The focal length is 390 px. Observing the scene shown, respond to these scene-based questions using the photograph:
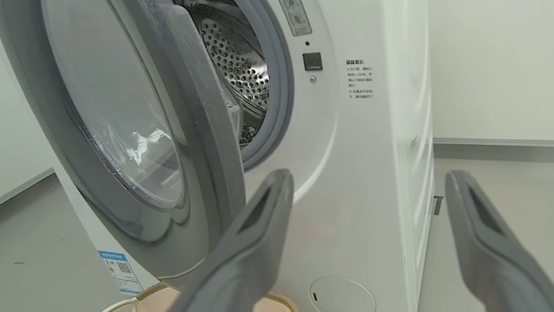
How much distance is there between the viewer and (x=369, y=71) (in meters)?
0.426

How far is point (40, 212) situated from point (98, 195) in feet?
3.154

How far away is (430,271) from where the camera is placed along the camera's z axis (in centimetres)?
72.1

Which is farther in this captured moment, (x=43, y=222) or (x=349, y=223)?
(x=43, y=222)

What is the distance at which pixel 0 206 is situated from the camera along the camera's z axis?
147.6cm

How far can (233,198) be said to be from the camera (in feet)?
1.081

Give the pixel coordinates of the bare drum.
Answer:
(227,59)

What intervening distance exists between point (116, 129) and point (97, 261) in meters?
0.578

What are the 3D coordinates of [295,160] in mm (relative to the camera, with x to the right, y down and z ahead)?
(25, 6, 536)

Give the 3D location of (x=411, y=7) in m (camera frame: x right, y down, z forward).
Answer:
(0.187, -0.211, 0.538)

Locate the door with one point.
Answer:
(195, 122)

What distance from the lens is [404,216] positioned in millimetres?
512

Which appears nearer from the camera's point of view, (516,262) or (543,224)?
(516,262)

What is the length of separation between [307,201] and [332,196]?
0.126 ft

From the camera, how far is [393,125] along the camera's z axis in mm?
442

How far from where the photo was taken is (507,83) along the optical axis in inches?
35.73

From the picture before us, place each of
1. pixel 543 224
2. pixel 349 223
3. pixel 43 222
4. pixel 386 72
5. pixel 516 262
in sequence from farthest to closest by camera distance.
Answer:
1. pixel 43 222
2. pixel 543 224
3. pixel 349 223
4. pixel 386 72
5. pixel 516 262

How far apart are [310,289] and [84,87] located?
42.7cm

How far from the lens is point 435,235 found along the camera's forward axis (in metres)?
0.812
